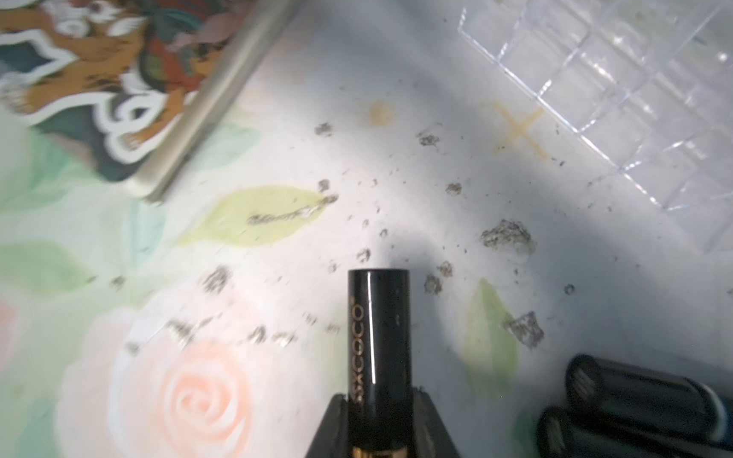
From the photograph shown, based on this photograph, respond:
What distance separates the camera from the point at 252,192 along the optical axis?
0.13 m

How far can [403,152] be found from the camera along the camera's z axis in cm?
12.9

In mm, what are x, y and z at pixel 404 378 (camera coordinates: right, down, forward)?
(11, 41, 83)

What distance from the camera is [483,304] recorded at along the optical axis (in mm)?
117

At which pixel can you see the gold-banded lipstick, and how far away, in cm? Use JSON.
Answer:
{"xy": [378, 351], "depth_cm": 8.4}

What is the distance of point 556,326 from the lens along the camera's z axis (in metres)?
0.12

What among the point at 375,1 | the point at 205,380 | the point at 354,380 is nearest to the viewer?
the point at 354,380

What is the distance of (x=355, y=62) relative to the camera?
0.14 metres

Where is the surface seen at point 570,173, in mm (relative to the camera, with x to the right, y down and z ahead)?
(90, -23, 126)

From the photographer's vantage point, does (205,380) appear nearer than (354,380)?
No

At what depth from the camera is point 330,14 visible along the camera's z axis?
0.14m

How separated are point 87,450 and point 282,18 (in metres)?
0.19

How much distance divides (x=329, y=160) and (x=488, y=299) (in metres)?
0.09

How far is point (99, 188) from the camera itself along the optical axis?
5.10 inches

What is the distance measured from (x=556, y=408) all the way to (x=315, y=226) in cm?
11.6

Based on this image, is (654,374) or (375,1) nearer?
(654,374)

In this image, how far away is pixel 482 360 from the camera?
113 millimetres

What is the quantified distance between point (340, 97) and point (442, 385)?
0.12 meters
